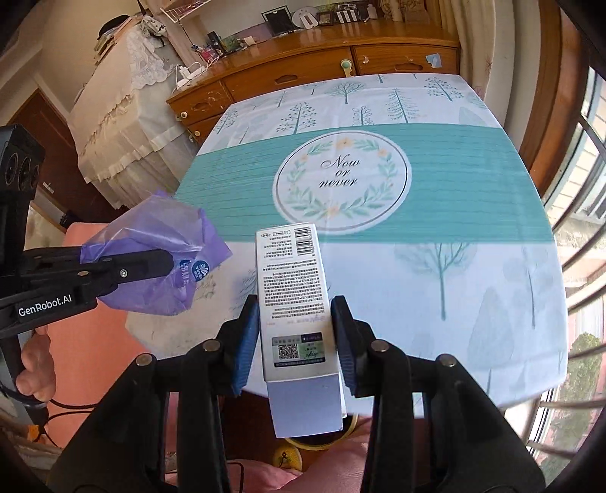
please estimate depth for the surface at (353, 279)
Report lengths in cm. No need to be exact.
24 centimetres
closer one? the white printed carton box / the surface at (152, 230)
the white printed carton box
